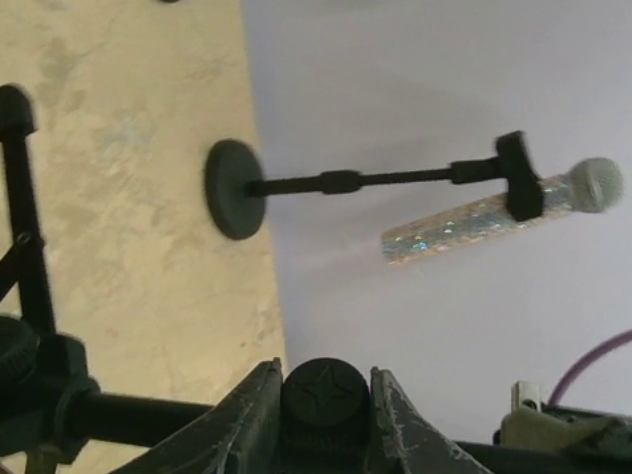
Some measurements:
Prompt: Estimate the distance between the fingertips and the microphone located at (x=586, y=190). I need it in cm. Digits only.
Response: 42.0

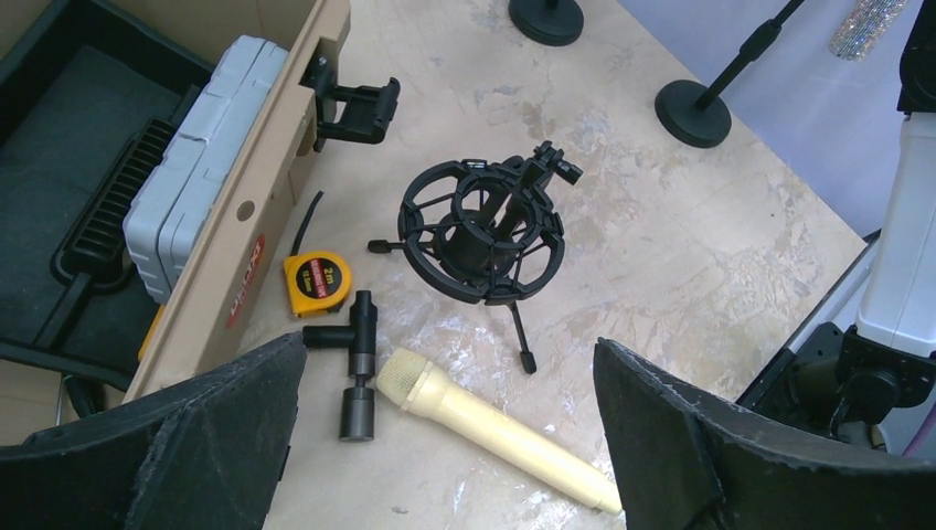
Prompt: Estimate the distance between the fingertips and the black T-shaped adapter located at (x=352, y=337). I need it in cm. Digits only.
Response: 28.4

